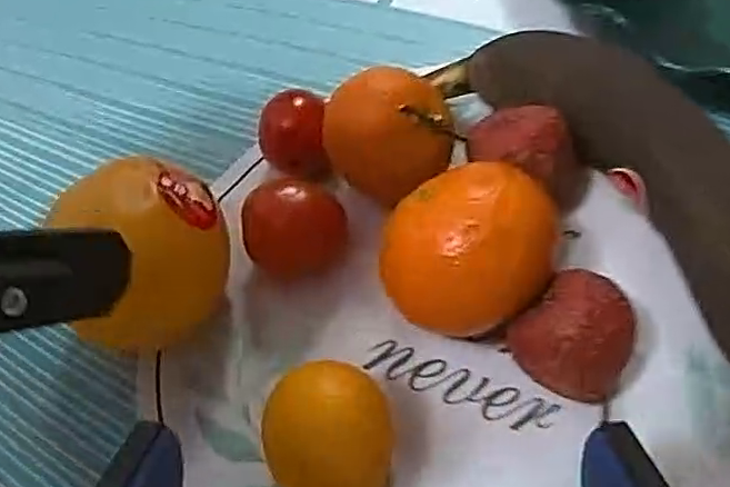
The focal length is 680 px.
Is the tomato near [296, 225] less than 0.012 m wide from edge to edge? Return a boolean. False
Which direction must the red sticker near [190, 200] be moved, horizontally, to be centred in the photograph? Right
